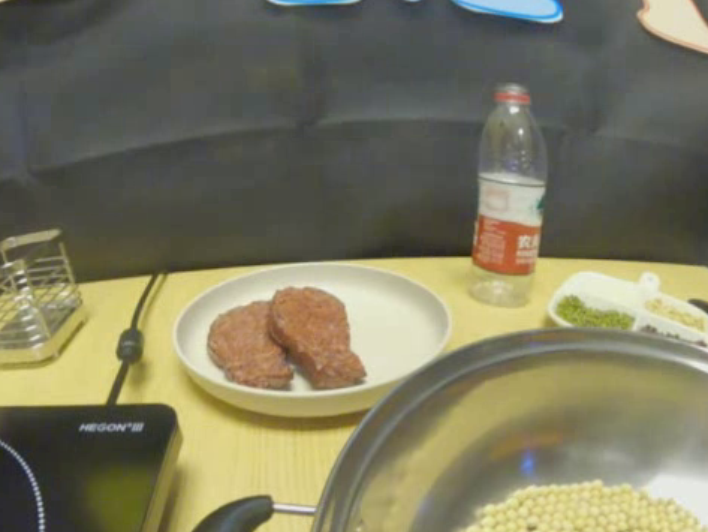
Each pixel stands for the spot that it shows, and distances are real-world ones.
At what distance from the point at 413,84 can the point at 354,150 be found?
0.115m

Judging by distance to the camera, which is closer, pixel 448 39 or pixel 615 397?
pixel 615 397

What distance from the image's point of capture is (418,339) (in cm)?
36.6

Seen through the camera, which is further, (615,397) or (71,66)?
(71,66)

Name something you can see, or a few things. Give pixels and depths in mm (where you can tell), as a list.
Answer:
- water bottle (506,197)
- steel pot (581,430): 221 mm

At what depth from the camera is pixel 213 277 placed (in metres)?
0.533

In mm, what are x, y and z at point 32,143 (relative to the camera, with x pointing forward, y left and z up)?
(455, 356, 189)

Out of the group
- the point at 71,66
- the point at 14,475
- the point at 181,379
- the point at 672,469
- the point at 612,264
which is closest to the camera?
the point at 14,475

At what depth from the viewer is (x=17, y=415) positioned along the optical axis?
0.199 m

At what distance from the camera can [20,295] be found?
1.138 ft

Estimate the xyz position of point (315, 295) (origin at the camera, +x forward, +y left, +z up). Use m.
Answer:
(0.400, 0.032, -0.028)

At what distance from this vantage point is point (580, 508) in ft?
0.632

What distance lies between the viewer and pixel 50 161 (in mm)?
470

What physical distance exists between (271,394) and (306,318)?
10.5cm

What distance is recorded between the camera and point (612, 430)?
0.724 feet

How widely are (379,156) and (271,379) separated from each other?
1.113ft

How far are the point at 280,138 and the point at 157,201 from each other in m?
0.162

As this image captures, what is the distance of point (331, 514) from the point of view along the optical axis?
0.418ft
